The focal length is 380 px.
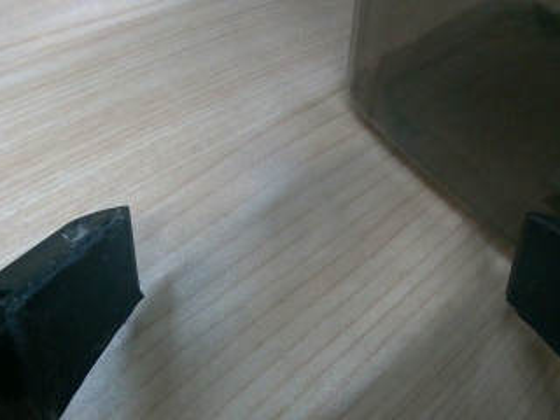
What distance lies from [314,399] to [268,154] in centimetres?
7.5

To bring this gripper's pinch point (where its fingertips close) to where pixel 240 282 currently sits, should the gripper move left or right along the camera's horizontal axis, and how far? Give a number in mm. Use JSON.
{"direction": "left", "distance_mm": 23}

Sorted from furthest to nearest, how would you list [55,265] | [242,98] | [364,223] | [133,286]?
1. [242,98]
2. [364,223]
3. [133,286]
4. [55,265]

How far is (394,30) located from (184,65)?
0.265 ft

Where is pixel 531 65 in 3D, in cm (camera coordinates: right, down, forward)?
(5.5, -3.2, 8.2)

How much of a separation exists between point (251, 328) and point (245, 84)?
0.09 metres

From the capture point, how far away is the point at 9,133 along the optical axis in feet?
0.42

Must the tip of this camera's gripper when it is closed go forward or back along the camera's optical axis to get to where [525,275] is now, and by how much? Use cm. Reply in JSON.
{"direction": "back", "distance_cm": 3.1}

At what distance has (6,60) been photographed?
0.472 feet

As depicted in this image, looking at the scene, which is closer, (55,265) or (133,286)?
(55,265)

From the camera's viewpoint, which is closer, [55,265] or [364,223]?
[55,265]

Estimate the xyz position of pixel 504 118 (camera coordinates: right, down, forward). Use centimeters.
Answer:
(4.9, -2.0, 8.1)

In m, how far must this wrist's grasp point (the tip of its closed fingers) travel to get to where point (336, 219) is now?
0.008

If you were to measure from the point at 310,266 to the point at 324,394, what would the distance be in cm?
3.3

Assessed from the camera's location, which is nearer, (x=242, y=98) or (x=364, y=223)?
(x=364, y=223)

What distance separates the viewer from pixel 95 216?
0.08 meters

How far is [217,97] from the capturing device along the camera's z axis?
0.14m

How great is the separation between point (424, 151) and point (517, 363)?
65mm

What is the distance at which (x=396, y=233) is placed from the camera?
4.54 inches

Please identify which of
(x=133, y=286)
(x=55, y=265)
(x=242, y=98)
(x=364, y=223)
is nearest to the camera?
(x=55, y=265)

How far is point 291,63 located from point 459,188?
0.263 ft

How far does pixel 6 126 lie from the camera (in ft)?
0.42

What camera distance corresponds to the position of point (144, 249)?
4.31 inches

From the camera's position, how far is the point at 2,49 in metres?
0.15

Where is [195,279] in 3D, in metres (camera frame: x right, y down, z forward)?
(-0.024, 0.019, 0.106)

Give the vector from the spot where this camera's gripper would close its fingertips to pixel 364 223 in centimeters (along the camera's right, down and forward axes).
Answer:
(1.4, -0.2, 0.5)

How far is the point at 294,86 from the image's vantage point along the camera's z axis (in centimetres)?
14.4
